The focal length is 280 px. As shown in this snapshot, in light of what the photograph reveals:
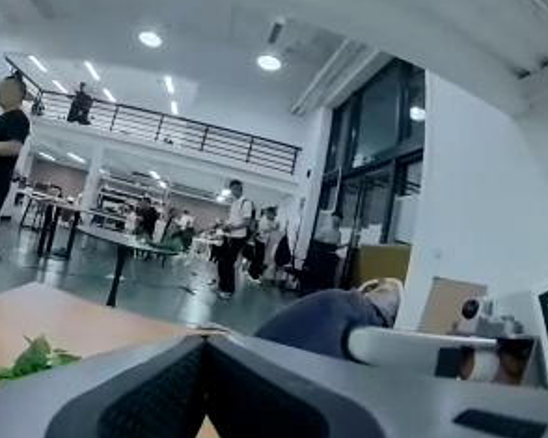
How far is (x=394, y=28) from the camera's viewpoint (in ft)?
5.257

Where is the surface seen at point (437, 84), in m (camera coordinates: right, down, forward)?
(2.051, -1.561, 3.149)

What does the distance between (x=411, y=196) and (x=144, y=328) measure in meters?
3.849

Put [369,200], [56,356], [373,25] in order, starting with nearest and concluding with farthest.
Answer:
[56,356]
[373,25]
[369,200]

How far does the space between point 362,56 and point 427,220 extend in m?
3.526

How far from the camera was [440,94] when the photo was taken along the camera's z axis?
10.121 ft

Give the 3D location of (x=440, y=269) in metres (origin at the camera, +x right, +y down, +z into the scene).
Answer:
(1.673, 0.506, 2.754)

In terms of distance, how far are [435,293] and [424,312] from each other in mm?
217

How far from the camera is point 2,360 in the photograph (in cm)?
50.7

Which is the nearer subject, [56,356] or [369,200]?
[56,356]

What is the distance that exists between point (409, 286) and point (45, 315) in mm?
3244

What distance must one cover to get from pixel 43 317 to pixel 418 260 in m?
3.299

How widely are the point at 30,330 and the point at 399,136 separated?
4.727 meters

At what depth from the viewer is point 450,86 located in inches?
115.73

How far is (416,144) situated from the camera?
3.802 metres

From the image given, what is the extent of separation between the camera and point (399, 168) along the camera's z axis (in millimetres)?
4190

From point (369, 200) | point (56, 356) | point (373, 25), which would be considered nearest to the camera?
point (56, 356)

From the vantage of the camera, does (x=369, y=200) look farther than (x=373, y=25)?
Yes

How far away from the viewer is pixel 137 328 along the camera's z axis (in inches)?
43.14

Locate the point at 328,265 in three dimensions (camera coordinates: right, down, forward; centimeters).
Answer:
(86.0, 72.1, 446.9)

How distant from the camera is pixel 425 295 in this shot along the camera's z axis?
2830 millimetres

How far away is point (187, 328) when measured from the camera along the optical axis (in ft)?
4.279
